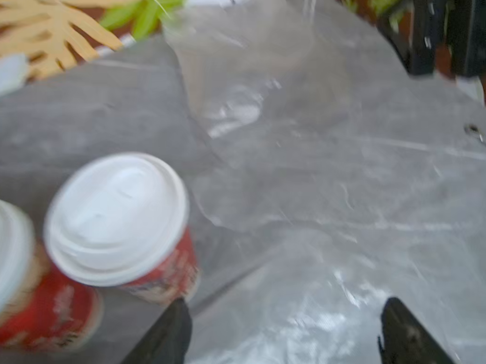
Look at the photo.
**fingers to the plastic carrier bags located at (235, 73) how far
Report lengths in centimeters. Digits only.**
38.6

